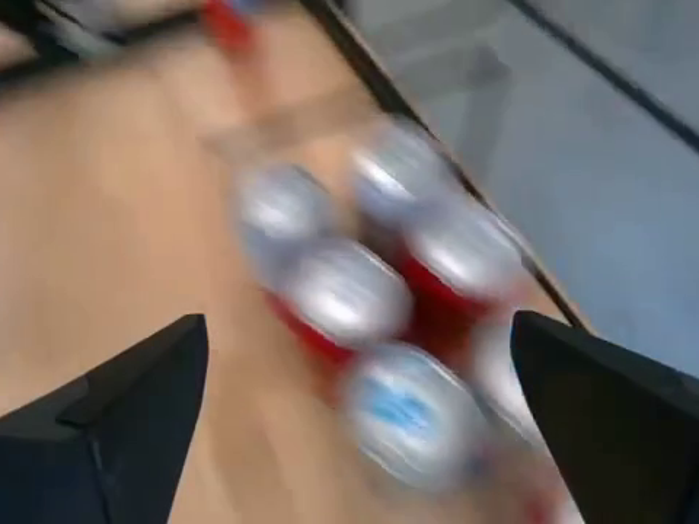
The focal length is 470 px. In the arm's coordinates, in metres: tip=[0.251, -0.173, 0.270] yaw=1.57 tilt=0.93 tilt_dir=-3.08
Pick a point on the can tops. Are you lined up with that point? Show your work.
Can tops: pixel (347, 291)
Spot straight below the gripper: (354, 492)
Gap right in the image ≈ 0.000 m
Gap up in the image ≈ 0.072 m
Image right, in the arm's axes = (cos(yaw), sin(yaw)) = (cos(1.57), sin(1.57)) = (0.001, 1.000)
Image up, in the arm's axes = (-sin(yaw), cos(yaw)) = (-1.000, 0.001)
Move = gap right × image right + gap up × image up = 0.000 × (0.001, 1.000) + 0.072 × (-1.000, 0.001) = (-0.072, 0.000) m
Target = tip + move = (0.251, -0.173) + (-0.072, 0.000) = (0.179, -0.173) m
Length of the move = √((-0.072)² + 0.000²) = 0.072 m
Lined up (within 0.02 m)? 0.072 ≥ 0.02, so no
